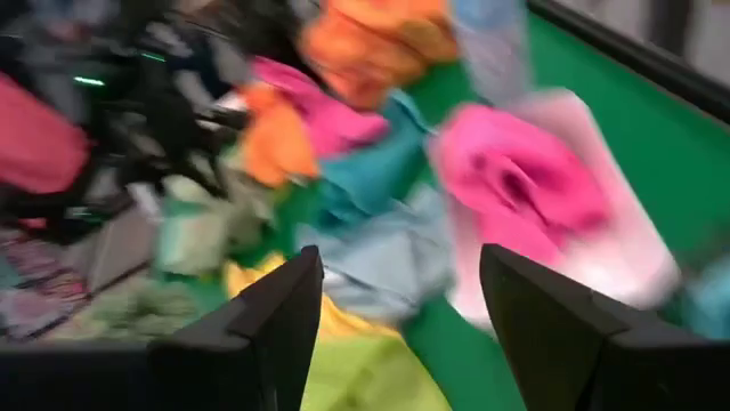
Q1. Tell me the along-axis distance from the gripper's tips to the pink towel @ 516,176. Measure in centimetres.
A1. 19.9 centimetres

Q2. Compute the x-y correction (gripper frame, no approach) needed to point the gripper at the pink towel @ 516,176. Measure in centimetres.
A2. 11.5 centimetres right, 3.1 centimetres down

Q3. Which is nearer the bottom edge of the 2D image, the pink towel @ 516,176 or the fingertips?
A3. the fingertips

